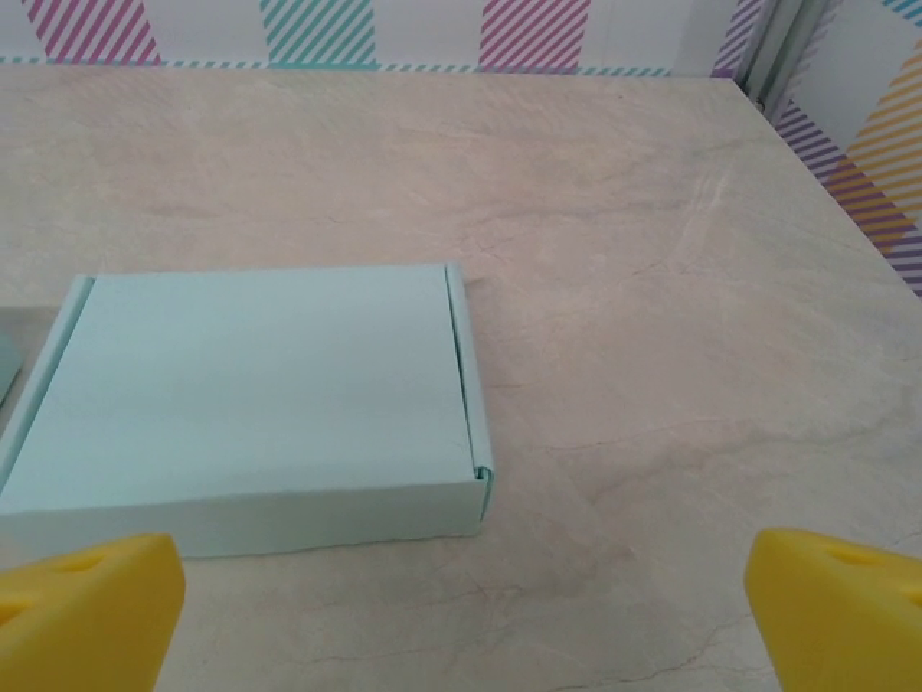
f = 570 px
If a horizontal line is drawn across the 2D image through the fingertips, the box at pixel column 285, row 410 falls above it.
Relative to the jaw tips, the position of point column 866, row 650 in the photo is lower.
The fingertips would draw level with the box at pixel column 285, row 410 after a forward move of 9 centimeters.
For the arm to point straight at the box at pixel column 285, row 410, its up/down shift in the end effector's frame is 3 centimeters down.
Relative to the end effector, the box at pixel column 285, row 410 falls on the left.
